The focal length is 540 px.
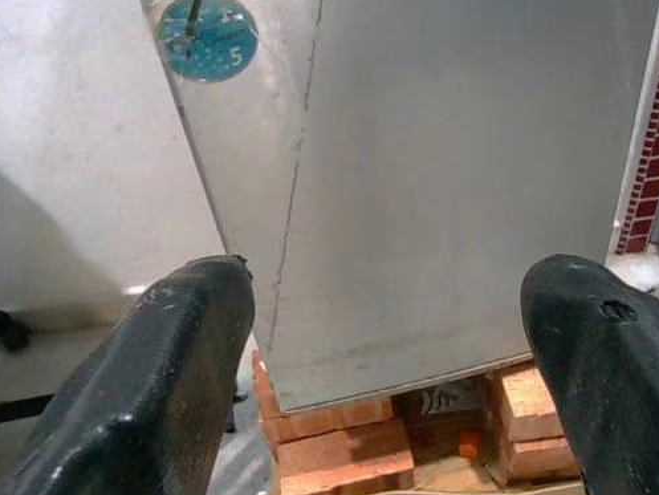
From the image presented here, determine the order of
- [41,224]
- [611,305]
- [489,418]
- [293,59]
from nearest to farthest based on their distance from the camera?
[611,305]
[293,59]
[489,418]
[41,224]

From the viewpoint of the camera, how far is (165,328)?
7.0 cm

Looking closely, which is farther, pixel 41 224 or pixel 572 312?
pixel 41 224

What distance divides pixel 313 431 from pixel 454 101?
1.921 feet

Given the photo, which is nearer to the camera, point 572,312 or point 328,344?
point 572,312

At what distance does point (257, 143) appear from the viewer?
49.0cm

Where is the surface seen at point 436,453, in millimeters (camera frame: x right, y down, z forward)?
(173, 332, 866)

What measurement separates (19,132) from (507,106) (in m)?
0.86

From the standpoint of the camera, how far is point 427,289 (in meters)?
0.63

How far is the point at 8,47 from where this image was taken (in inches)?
35.42

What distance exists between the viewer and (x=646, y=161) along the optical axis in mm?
1027

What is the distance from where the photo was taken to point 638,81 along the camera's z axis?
0.52m

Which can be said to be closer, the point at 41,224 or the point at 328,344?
the point at 328,344

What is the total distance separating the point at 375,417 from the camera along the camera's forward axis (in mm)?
866

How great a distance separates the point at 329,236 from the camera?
0.56 meters

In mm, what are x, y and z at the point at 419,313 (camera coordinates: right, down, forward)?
(109, 80, 651)

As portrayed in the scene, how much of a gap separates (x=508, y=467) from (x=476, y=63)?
0.59m

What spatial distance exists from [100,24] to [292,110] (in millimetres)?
581

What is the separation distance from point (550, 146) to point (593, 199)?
0.336 ft

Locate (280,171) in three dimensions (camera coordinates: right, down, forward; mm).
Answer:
(-45, -70, 509)

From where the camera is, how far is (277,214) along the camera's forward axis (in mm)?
535

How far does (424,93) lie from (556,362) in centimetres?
43.0

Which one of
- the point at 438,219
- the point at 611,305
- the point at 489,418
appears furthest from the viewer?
the point at 489,418
